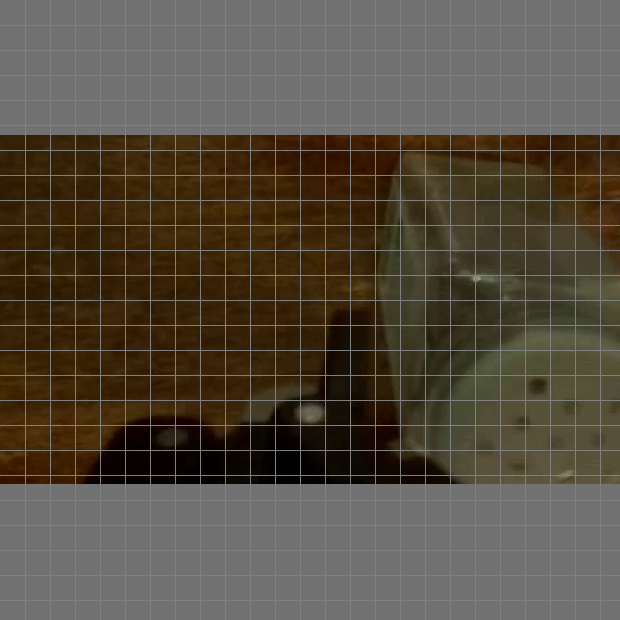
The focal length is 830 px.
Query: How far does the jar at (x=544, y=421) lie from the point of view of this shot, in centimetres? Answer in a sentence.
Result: The distance from the camera to the jar at (x=544, y=421) is 13.9 cm.
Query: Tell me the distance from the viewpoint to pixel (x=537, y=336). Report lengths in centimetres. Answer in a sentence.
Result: Relative to the camera, pixel (x=537, y=336) sits at a depth of 13.3 cm.
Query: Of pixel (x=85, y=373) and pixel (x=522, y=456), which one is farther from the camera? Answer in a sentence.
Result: Of pixel (x=522, y=456) and pixel (x=85, y=373), the one farther from the camera is pixel (x=85, y=373).
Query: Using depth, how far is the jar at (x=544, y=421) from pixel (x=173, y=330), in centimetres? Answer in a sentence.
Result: The Euclidean distance from the jar at (x=544, y=421) to pixel (x=173, y=330) measures 13.2 cm.
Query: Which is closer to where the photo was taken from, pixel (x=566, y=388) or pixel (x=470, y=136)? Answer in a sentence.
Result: Between pixel (x=566, y=388) and pixel (x=470, y=136), the one closer to the camera is pixel (x=566, y=388).
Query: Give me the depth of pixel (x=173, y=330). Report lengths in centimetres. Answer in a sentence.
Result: Seen from the camera, pixel (x=173, y=330) lies at a depth of 24.4 cm.
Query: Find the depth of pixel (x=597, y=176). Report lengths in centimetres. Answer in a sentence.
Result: Looking through the camera, pixel (x=597, y=176) is about 22.1 cm away.
